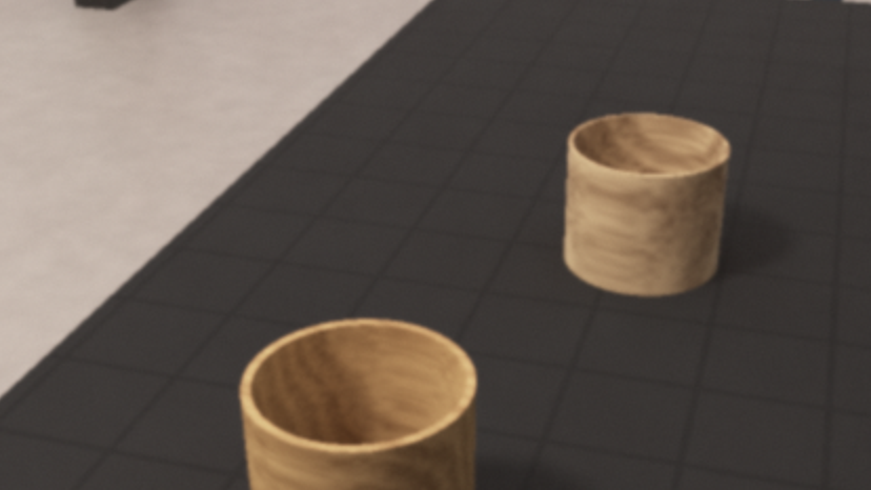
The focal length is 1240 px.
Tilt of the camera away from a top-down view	62°
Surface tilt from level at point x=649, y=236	90°
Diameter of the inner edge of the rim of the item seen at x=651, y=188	2 inches
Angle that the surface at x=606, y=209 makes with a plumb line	0°
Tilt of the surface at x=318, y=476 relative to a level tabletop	90°
